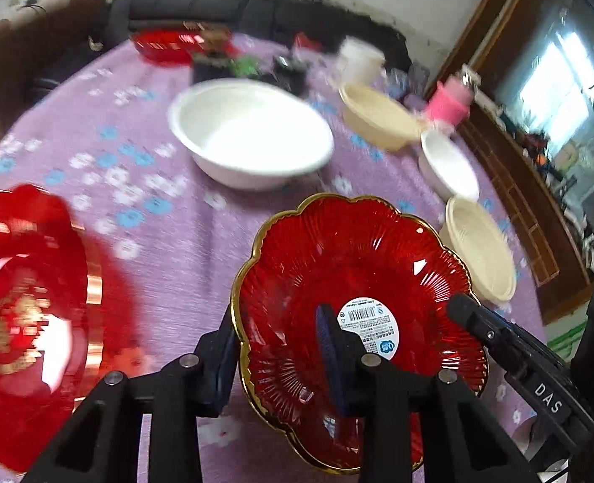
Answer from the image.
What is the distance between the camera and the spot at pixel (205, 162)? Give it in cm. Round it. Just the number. 19
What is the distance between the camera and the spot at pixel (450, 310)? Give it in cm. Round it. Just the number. 15
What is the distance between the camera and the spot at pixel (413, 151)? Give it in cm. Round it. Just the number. 39
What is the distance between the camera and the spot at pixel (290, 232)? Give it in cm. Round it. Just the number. 15
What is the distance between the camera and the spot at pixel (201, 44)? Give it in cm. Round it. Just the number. 25
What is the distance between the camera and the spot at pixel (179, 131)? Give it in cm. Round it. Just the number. 18
